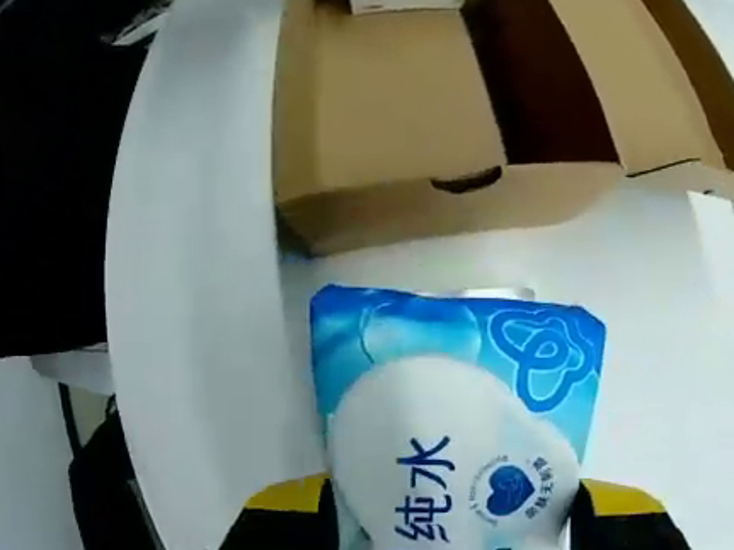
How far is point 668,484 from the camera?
170 mm

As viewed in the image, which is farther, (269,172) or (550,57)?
(269,172)

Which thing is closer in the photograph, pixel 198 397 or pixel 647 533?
pixel 647 533

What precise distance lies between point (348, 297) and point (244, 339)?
14.0 centimetres

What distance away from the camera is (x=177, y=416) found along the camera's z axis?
0.729 feet

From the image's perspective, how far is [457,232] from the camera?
0.213m

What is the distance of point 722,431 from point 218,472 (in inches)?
16.36

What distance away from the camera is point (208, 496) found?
210mm

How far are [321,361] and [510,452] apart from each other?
0.060 metres

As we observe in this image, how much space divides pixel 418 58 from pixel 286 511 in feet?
0.965

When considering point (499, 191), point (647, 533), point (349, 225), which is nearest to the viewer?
point (647, 533)

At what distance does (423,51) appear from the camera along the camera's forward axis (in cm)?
24.8

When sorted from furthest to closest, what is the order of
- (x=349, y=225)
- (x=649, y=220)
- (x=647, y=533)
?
(x=649, y=220) > (x=349, y=225) > (x=647, y=533)

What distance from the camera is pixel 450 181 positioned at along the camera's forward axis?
142 mm

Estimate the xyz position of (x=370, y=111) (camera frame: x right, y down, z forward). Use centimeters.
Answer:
(-0.2, -11.8, 24.1)

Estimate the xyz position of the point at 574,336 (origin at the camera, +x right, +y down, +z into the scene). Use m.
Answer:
(0.065, 0.018, 0.098)

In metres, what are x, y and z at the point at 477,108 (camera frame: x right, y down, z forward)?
(0.074, -0.125, 0.234)

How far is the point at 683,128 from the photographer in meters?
0.153

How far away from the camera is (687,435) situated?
0.576 feet

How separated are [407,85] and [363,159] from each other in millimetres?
71

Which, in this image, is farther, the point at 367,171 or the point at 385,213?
the point at 367,171

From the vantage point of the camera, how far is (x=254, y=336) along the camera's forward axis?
0.225 metres

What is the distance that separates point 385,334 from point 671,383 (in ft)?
0.793
